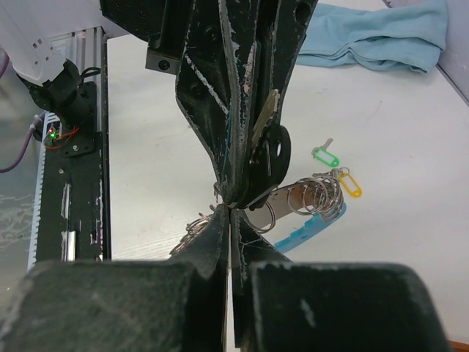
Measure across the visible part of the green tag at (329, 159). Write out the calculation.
Physical span ~ 4.8 cm
Edge pixels: (315, 151), (338, 164)
Span in the image = sqrt((338 - 315)**2 + (164 - 151)**2) = 26 px
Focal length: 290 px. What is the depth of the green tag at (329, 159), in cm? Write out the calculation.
Depth = focal length * physical span / span in the image = 290 * 4.8 / 26 = 53.5 cm
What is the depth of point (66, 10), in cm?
71.2
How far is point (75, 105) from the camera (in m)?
0.553
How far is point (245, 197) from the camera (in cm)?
11.7
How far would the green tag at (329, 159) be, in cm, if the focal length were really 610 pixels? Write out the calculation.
Depth = focal length * physical span / span in the image = 610 * 4.8 / 26 = 112.6 cm
